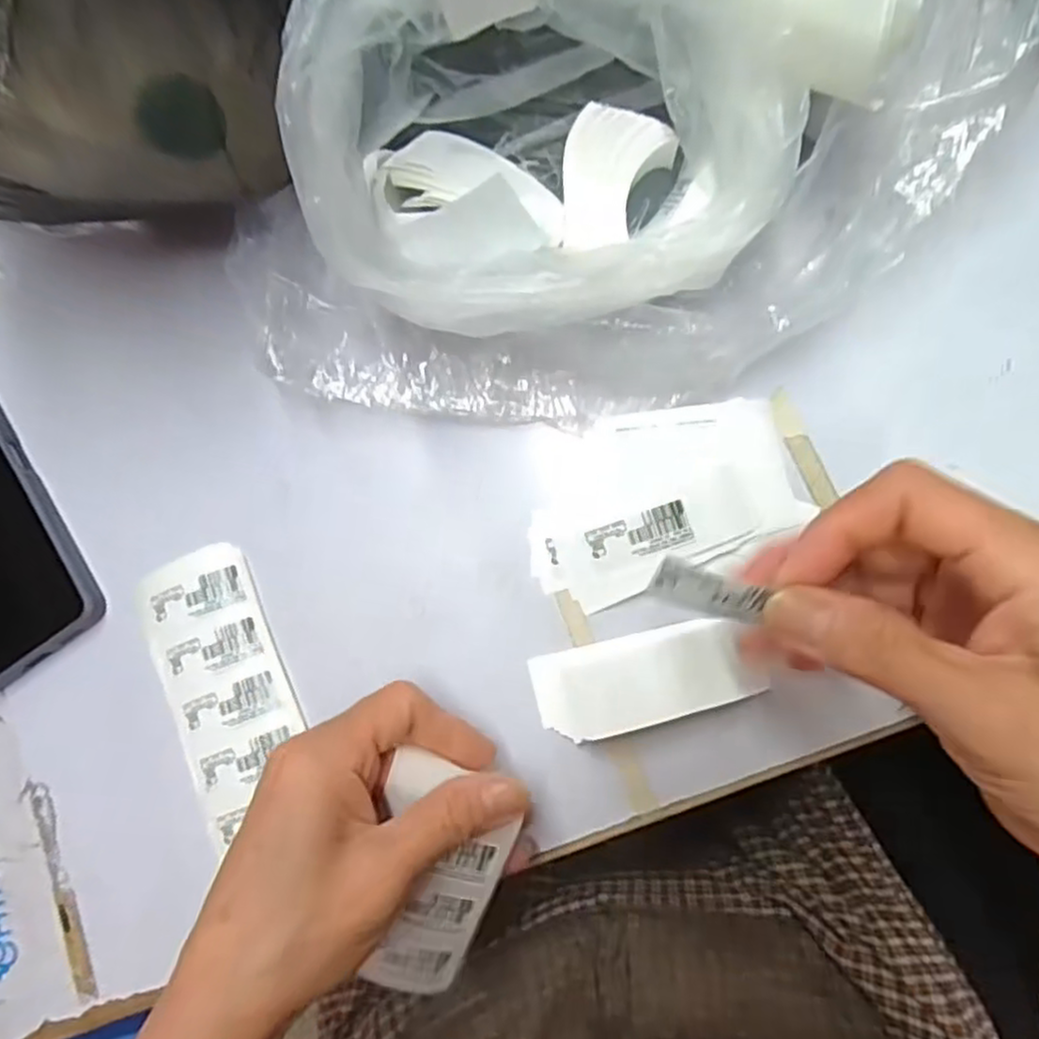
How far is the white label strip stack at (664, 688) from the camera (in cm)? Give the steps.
Edges: (542, 725), (761, 671)
Actual span ~ 9.3 cm
Span in pixels = sqrt((761 - 542)**2 + (725 - 671)**2) = 226 px
Focal length ~ 720 px
Distance = focal length * actual span / span in pixels = 720 * 9.3 / 226 = 29.6 cm
